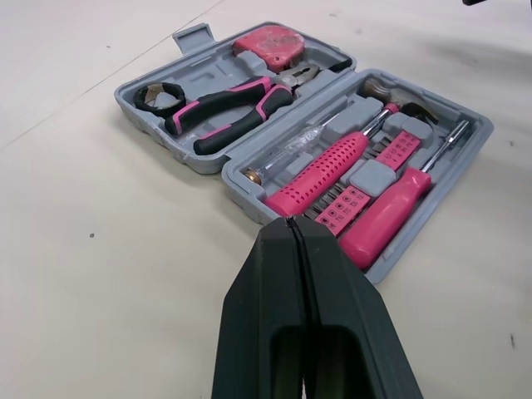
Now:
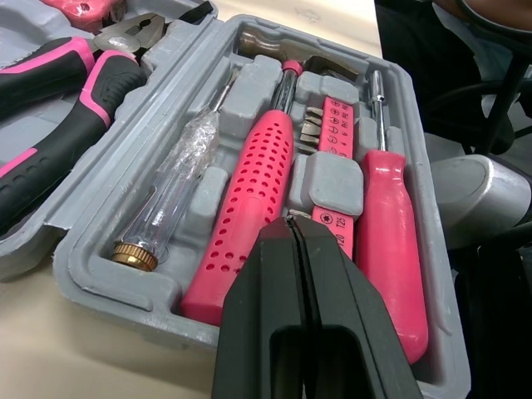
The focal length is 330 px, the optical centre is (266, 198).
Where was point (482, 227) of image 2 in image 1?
out of view
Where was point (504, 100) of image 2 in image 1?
out of view
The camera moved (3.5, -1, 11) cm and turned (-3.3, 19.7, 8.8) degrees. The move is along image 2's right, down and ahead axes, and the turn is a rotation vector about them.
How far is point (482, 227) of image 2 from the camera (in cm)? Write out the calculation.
Match in image 1: out of view, so can't triangulate
Estimated depth ≈ 25.9 cm
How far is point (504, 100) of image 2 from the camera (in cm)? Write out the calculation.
Match in image 1: out of view, so can't triangulate
Estimated depth ≈ 81.6 cm
